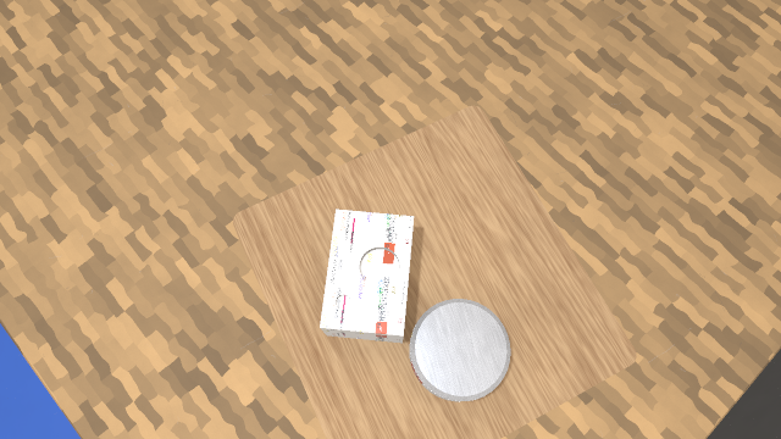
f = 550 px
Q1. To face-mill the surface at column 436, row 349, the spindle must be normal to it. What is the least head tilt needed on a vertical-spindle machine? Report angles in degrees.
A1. 0

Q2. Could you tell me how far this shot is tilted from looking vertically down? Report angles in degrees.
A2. 19

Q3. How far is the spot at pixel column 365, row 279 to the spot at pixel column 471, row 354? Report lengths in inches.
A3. 4

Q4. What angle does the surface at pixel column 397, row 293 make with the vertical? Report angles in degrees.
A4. 90

